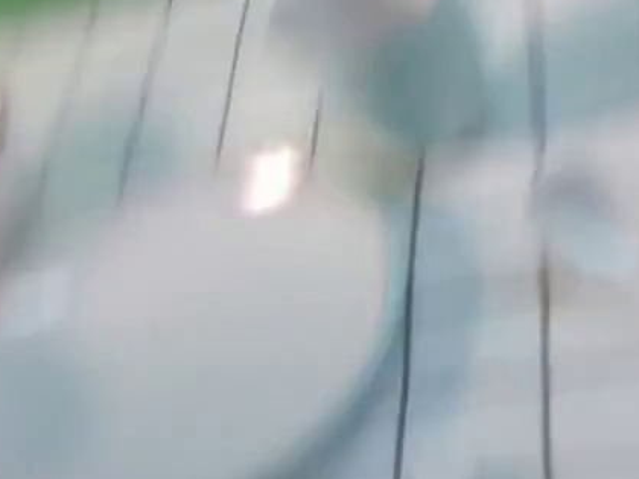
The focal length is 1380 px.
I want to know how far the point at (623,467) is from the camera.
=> 38.4 cm
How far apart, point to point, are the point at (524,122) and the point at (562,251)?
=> 6.6 cm
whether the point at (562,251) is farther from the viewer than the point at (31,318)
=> No
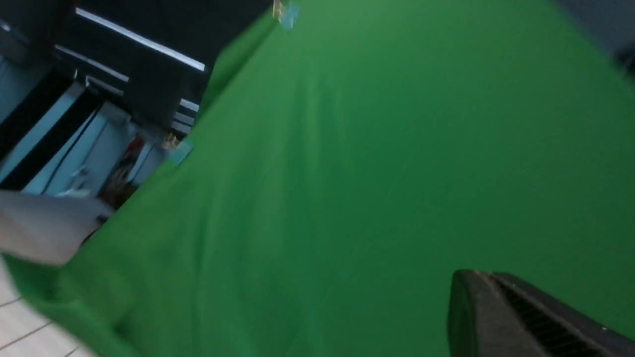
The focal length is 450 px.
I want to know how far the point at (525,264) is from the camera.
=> 73.0 cm
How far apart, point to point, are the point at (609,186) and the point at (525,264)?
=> 20.1 cm
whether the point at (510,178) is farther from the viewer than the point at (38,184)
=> No
